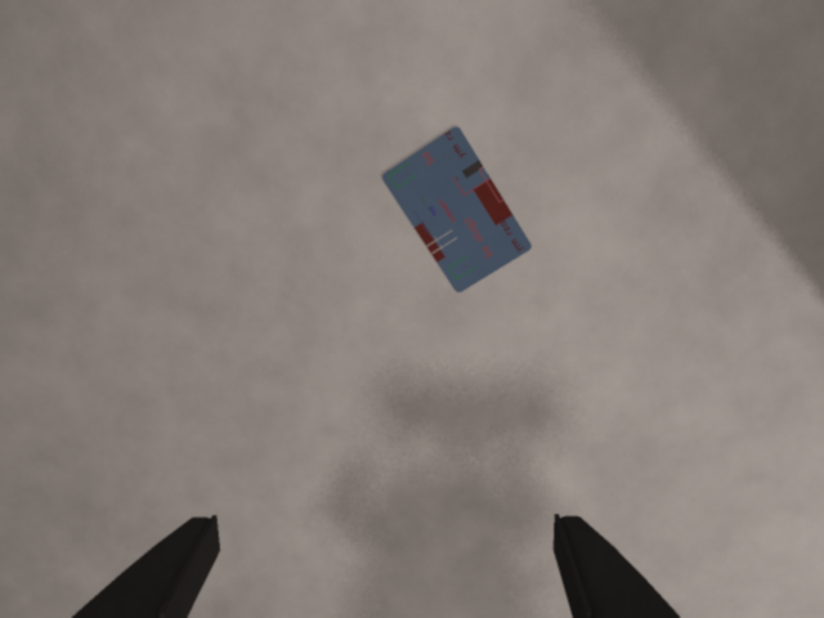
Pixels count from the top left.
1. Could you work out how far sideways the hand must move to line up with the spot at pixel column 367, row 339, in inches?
left: 1.2 in
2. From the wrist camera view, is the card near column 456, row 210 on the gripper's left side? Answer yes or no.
no
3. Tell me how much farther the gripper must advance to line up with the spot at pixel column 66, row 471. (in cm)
about 30.3 cm
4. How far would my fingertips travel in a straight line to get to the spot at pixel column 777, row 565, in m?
about 0.446 m
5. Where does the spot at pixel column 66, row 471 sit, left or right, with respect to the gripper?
left
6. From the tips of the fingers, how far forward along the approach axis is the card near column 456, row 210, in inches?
about 11.6 in
